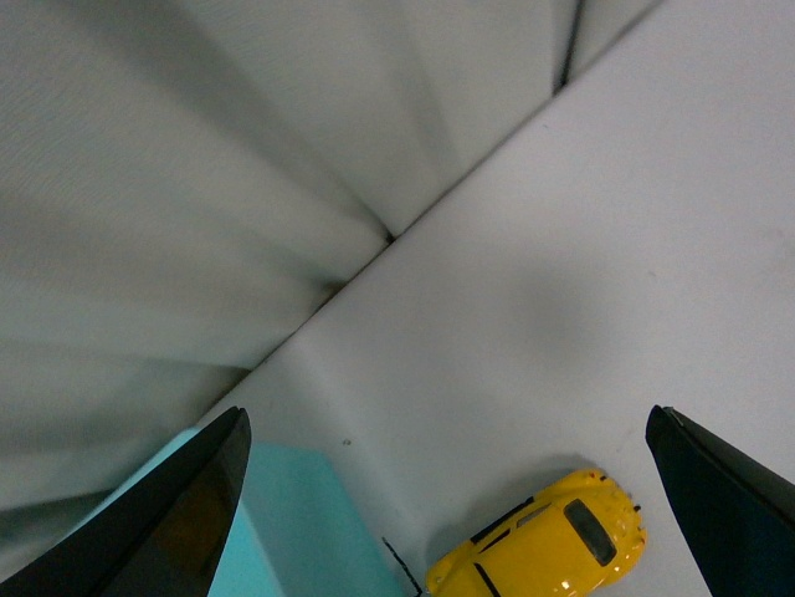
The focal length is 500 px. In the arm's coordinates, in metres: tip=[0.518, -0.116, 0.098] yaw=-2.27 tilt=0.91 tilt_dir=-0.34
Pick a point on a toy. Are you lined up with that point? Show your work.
Toy: at (547, 547)
Going straight down, the gripper lands at: (545, 443)
Offset right in the image ≈ 0.002 m
Offset up in the image ≈ -0.044 m
Image right, in the arm's axes = (cos(yaw), sin(yaw)) = (cos(-2.27), sin(-2.27)) = (-0.644, -0.765)
Image up, in the arm's axes = (-sin(yaw), cos(yaw)) = (0.765, -0.644)
Move = offset right * image right + offset up * image up = 0.002 * (-0.644, -0.765) + (-0.044) * (0.765, -0.644) = (-0.035, 0.027) m
Target = tip + move = (0.518, -0.116) + (-0.035, 0.027) = (0.483, -0.089) m
Length of the move = sqrt((-0.035)^2 + 0.027^2) = 0.044 m
Lined up (within 0.02 m)? 0.044 >= 0.02, so no
